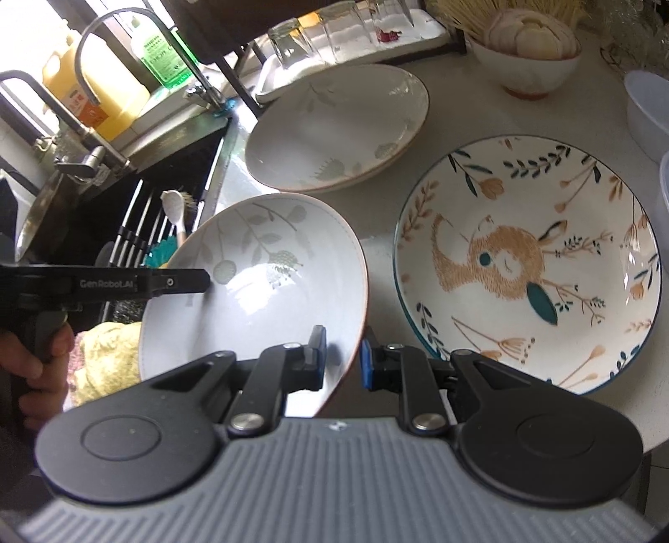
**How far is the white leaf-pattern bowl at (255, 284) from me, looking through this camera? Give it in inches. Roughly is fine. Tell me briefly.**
I'd estimate 8 inches.

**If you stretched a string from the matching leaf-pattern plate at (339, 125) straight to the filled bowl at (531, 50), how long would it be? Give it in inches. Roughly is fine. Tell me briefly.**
It's about 8 inches.

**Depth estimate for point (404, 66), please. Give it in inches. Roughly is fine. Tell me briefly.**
About 13 inches from the camera.

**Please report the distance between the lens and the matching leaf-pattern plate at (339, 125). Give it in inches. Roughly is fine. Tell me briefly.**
About 12 inches from the camera.

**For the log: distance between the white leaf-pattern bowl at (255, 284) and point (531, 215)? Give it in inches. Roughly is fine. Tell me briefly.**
Straight line: 8 inches.

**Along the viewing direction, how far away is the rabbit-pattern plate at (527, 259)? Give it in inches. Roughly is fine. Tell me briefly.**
7 inches, roughly.

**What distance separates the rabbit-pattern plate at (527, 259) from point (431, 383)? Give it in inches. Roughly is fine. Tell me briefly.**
Around 6 inches.

